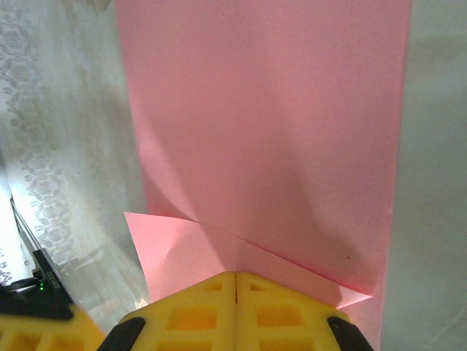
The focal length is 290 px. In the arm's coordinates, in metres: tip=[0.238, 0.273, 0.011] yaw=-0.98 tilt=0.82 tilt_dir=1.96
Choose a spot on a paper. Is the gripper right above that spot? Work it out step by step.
Paper: pixel (271, 124)
Going straight down, the gripper lands at: (240, 284)
Offset right in the image ≈ 0.012 m
Offset up in the image ≈ 0.052 m
Image right, in the arm's axes = (cos(yaw), sin(yaw)) = (cos(-0.98), sin(-0.98)) = (0.557, -0.830)
Image up, in the arm's axes = (-sin(yaw), cos(yaw)) = (0.830, 0.557)
Move = offset right · image right + offset up · image up = 0.012 · (0.557, -0.830) + 0.052 · (0.830, 0.557) = (0.050, 0.019) m
New position = tip + move = (0.238, 0.273) + (0.050, 0.019) = (0.288, 0.292) m
Length of the move = √(0.050² + 0.019²) = 0.053 m
Lined up (within 0.02 m)? 0.053 ≥ 0.02, so no
